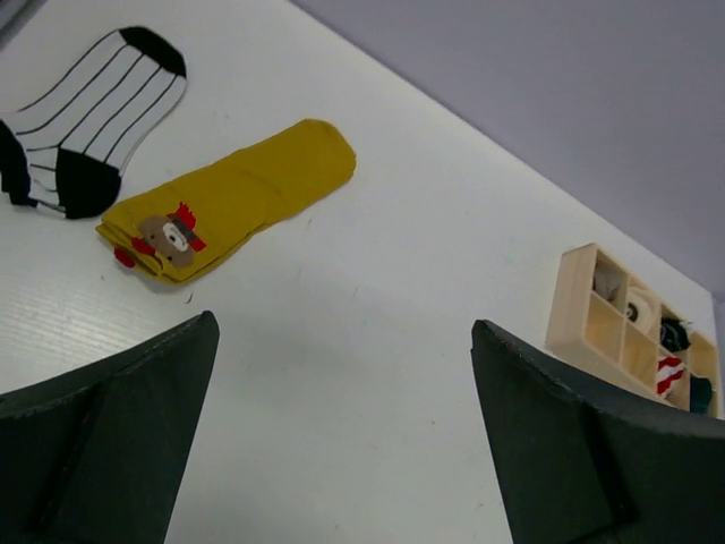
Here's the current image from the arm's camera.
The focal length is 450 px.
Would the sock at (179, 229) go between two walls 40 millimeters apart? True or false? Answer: false
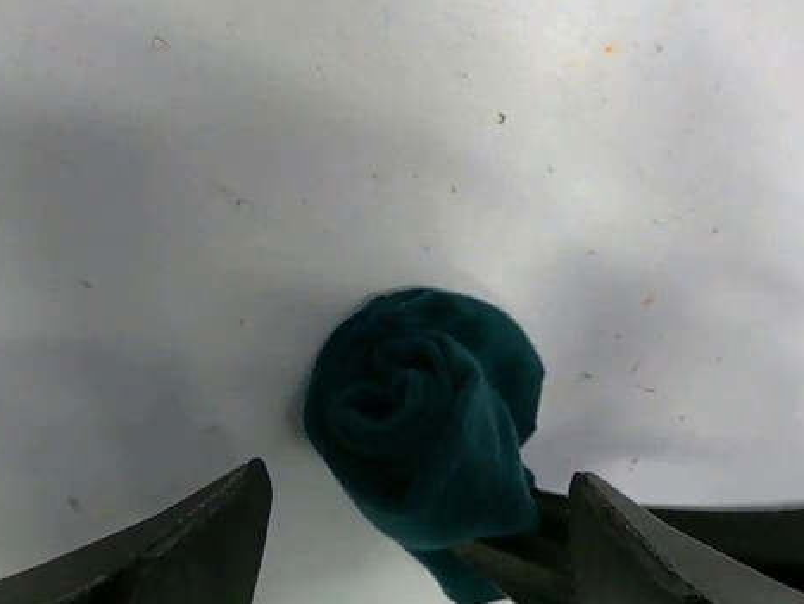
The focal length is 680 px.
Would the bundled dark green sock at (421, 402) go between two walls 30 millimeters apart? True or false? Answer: false
